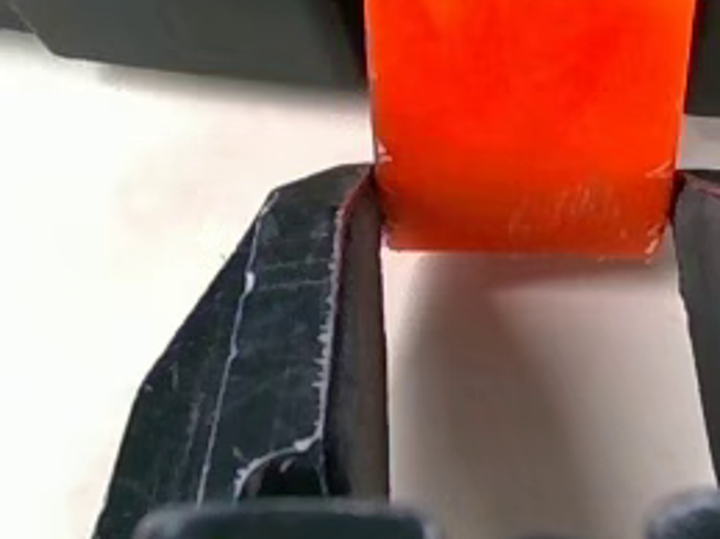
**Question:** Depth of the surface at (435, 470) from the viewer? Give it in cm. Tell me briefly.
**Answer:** Measured from the camera, the surface at (435, 470) is 11.1 centimetres away.

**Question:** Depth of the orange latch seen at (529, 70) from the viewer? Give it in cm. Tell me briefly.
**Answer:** Measured from the camera, the orange latch seen at (529, 70) is 9.3 centimetres away.

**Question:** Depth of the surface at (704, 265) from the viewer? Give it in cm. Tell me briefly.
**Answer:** Measured from the camera, the surface at (704, 265) is 9.7 centimetres away.

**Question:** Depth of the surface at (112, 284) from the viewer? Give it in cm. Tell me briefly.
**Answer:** Measured from the camera, the surface at (112, 284) is 12.6 centimetres away.

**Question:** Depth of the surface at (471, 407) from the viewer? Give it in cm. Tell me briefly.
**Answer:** Measured from the camera, the surface at (471, 407) is 11.3 centimetres away.

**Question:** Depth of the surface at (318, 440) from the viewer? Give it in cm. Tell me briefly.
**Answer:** Measured from the camera, the surface at (318, 440) is 6.4 centimetres away.

